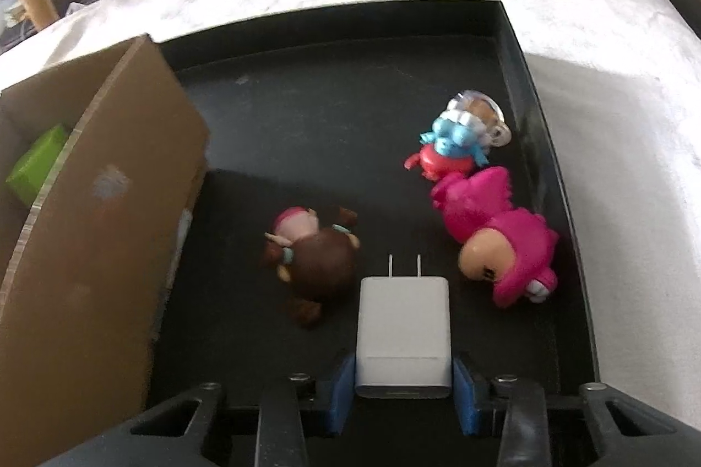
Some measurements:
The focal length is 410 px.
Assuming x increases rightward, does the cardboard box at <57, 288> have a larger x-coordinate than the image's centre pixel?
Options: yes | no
no

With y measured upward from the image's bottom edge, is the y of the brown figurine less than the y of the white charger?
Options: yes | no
no

